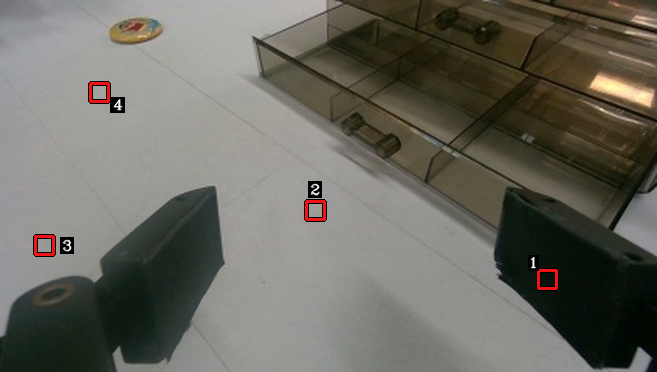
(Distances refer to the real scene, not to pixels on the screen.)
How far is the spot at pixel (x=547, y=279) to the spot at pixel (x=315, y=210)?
Approximately 11.1 centimetres.
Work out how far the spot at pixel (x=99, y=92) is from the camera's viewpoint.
The spot at pixel (x=99, y=92) sits about 24.2 centimetres away.
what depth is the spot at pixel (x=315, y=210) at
17.1 centimetres from the camera.
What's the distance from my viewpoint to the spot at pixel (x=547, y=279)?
Around 7.7 centimetres.
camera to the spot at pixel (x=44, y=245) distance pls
The depth is 15.8 centimetres.
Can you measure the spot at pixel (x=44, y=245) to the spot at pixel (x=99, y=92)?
roughly 13.2 centimetres
